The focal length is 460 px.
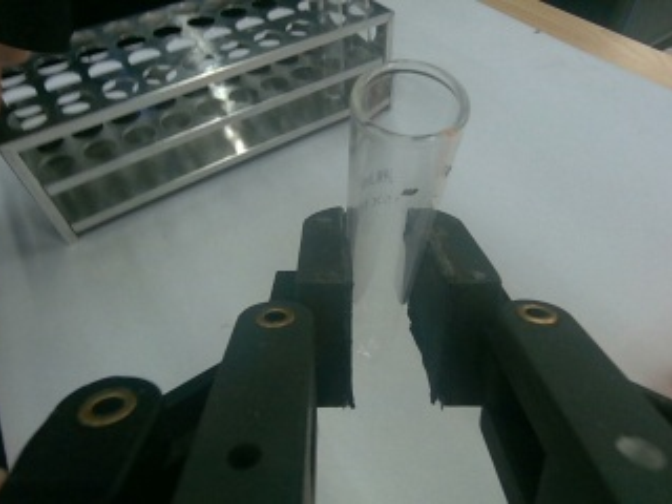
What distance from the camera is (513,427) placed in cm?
7.0

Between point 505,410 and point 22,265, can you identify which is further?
point 22,265

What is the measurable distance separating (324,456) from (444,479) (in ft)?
0.163

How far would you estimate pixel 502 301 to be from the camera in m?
0.078

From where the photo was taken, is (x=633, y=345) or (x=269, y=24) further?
(x=269, y=24)

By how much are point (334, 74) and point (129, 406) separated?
0.289 m

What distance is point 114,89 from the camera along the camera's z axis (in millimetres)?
251

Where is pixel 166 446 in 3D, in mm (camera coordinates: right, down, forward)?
(-23, 26, 62)

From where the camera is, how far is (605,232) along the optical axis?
0.266m

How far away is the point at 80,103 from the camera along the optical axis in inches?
9.49

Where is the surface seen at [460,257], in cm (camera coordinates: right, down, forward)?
(2.3, 0.1, 8.4)

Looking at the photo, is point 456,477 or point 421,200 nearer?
point 421,200

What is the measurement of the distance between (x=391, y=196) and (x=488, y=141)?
28.2cm

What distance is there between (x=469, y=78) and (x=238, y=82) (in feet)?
0.646

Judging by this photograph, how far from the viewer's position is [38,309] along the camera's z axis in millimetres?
245

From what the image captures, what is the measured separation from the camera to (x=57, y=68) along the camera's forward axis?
0.267 m

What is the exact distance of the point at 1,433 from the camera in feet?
0.732

